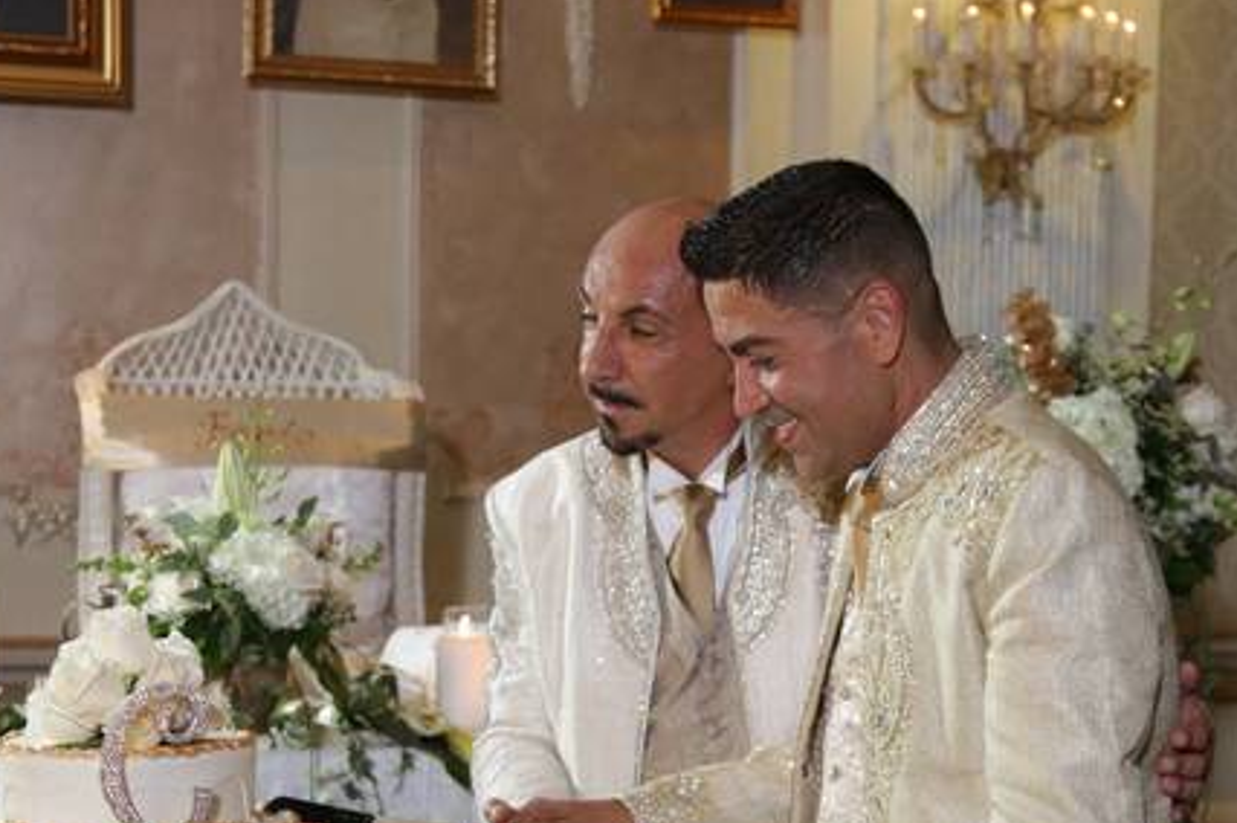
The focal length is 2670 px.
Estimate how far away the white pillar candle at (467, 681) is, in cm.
476.2
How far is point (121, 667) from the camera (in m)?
3.662
